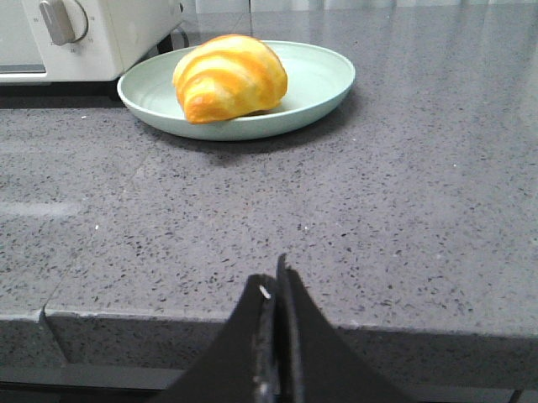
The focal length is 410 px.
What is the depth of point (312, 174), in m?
0.264
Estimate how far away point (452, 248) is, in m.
0.201
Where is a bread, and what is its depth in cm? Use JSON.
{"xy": [229, 77], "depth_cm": 26.3}
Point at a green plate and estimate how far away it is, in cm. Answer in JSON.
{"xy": [324, 80], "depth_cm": 37.9}
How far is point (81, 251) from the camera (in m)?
0.213
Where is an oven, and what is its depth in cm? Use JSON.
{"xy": [93, 34], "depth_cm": 32.8}
